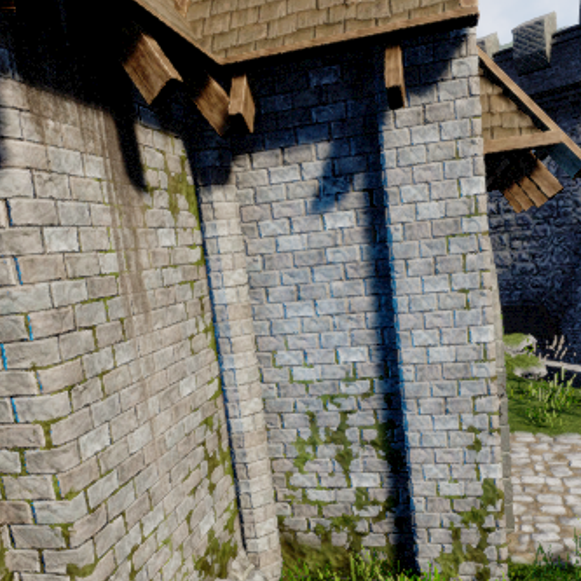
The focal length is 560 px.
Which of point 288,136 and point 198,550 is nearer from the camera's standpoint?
point 198,550

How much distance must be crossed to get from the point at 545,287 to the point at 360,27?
22457 millimetres

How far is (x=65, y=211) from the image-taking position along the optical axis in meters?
4.12

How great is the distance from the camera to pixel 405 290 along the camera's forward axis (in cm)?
582

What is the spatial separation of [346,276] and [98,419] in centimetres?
308

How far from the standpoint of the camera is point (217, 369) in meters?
6.39

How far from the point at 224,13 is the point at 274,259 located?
264 centimetres

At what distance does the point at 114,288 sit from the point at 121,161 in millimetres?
1130

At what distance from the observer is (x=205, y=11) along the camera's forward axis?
6238 millimetres

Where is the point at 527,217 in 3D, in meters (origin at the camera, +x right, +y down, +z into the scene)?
(10.74, -3.23, 25.22)

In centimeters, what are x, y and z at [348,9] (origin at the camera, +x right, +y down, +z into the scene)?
(57, -271, 563)

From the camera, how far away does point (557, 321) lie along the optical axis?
2476 centimetres

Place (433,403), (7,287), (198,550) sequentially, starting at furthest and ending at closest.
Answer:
(433,403)
(198,550)
(7,287)

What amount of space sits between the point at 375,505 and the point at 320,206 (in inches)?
137

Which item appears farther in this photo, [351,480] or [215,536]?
[351,480]

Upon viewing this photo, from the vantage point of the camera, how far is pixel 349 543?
648cm

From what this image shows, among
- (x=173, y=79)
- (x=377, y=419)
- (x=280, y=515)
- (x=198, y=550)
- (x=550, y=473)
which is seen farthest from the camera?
(x=550, y=473)

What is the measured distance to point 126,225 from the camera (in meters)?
4.88

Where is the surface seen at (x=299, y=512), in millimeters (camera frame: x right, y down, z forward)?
(111, 2709, 6608)

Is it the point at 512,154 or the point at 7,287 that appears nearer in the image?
the point at 7,287

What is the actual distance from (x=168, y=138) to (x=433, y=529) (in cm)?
504

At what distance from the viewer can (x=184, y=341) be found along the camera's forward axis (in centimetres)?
568

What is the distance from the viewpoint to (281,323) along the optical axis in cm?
643
